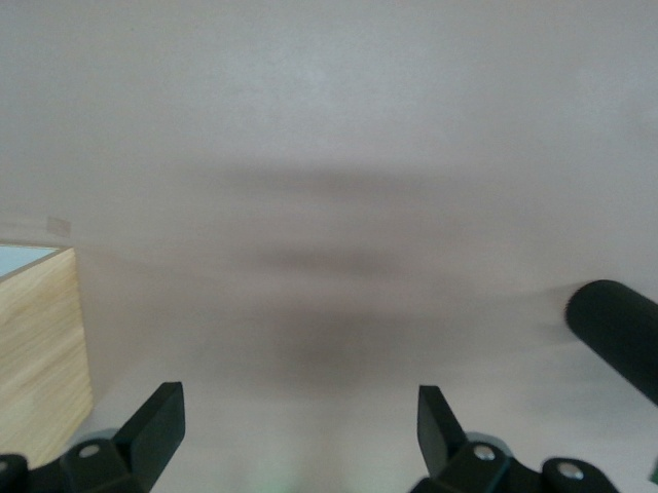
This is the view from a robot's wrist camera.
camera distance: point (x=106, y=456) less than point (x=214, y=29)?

yes

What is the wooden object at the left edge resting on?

It is resting on a pale, smooth surface.

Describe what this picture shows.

Two black gripper fingers reach in over a pale, smooth surface, with part of a light wooden object on the left and a dark rounded cylinder on the right.

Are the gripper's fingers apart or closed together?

The fingers are apart, with a wide gap between them.

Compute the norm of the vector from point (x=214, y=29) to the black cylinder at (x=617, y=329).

57.8 cm or so.

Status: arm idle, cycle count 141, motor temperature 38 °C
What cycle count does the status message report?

The reported cycle count is 141.

